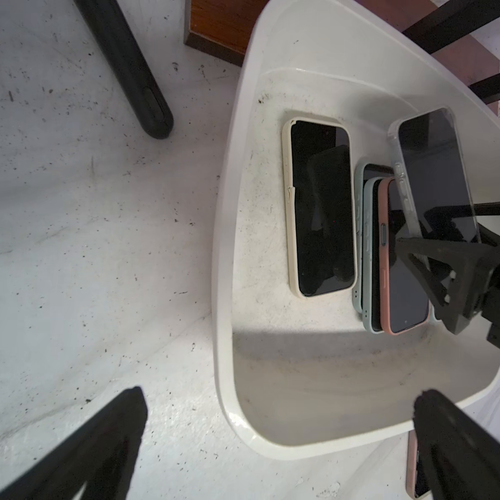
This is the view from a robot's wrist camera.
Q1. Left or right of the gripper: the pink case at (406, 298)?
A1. right

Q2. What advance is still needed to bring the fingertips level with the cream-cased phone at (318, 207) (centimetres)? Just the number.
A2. 18.7

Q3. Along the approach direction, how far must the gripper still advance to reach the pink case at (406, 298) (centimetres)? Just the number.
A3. 18.3

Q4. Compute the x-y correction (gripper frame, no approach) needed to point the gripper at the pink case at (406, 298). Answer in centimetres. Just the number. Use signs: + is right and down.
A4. [13.0, 9.5]

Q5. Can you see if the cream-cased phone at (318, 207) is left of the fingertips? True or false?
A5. false

